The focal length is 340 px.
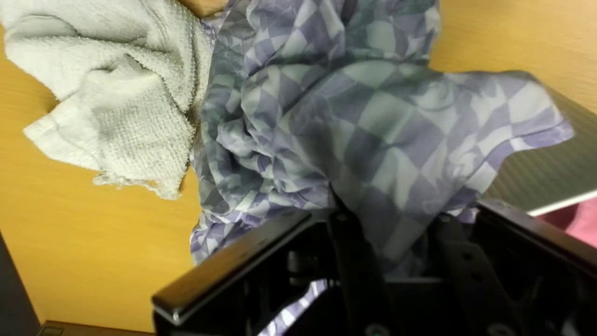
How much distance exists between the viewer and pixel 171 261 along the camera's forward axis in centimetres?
54.2

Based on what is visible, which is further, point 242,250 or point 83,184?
point 83,184

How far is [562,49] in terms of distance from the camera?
0.319m

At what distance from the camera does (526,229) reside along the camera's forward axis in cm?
10.8

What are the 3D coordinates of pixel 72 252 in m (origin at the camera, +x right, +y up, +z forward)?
(-0.360, -0.135, 0.547)

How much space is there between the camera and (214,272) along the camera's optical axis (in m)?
0.094

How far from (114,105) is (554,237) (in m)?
0.365

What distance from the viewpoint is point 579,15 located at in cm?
30.2

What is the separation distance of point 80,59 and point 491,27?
37.9 cm

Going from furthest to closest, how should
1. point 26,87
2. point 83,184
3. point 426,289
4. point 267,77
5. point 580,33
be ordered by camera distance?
point 83,184 > point 26,87 > point 580,33 > point 267,77 > point 426,289

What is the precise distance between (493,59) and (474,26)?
0.129 ft

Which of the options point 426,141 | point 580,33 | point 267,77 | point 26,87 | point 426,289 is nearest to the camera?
point 426,289

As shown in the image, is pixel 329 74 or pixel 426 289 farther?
pixel 329 74

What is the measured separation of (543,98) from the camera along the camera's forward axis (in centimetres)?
12.6

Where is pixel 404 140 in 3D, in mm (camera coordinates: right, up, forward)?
(36, 9, 117)

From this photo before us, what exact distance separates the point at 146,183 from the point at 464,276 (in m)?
0.392

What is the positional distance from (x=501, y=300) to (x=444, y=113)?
0.064 metres

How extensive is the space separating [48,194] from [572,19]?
638 millimetres

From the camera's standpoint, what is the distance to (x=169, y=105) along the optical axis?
1.097ft

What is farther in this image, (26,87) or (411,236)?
(26,87)

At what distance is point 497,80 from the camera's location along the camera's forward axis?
0.124 meters

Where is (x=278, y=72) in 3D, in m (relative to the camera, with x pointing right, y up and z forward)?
(-0.008, 0.041, 0.148)

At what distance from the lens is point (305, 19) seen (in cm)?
14.8
